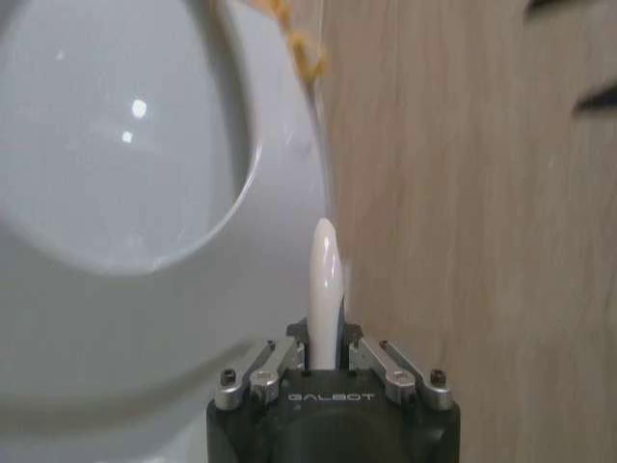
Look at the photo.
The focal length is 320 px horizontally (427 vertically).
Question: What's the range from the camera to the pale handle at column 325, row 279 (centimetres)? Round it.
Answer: Depth: 17 centimetres.

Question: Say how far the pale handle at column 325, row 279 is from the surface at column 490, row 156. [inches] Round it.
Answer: About 18 inches, straight-line.

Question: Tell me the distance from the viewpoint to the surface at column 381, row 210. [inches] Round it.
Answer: Roughly 26 inches from the viewpoint.

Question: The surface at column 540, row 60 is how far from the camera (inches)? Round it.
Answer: I'd say 19 inches.

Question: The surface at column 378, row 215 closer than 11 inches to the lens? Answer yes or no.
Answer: no

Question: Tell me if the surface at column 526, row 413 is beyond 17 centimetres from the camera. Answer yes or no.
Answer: yes

